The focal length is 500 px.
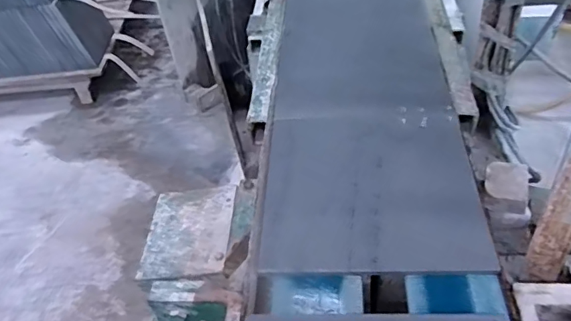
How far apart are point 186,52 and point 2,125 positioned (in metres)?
0.884

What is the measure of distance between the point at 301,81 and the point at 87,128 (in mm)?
1433

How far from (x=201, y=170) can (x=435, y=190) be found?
1.266 meters

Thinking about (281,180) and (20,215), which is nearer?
(281,180)

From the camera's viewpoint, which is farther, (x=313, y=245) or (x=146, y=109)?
(x=146, y=109)

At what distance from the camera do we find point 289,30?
3.513 ft

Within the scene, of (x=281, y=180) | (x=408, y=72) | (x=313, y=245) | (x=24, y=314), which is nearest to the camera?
(x=313, y=245)

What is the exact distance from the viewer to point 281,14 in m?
1.127

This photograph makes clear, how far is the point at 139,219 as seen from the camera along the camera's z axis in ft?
5.647

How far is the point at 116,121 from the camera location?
209.8cm

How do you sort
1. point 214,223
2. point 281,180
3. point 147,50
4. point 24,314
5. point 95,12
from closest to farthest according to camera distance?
point 281,180
point 214,223
point 24,314
point 95,12
point 147,50

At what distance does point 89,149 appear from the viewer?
201.1cm

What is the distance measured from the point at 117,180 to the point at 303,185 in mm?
1267

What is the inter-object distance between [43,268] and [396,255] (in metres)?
1.344

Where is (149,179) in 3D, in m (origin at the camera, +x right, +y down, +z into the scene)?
(-0.504, 0.070, 1.834)

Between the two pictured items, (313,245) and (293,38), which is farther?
(293,38)

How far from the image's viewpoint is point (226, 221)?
1187 millimetres

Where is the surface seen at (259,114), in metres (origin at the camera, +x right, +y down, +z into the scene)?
(-0.047, -0.083, 0.896)

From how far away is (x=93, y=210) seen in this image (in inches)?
68.94

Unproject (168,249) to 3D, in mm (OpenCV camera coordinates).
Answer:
(-275, 209, 1173)

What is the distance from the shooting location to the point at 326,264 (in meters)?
0.649

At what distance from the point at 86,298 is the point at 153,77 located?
109.3cm

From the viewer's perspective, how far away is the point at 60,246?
163.6 cm
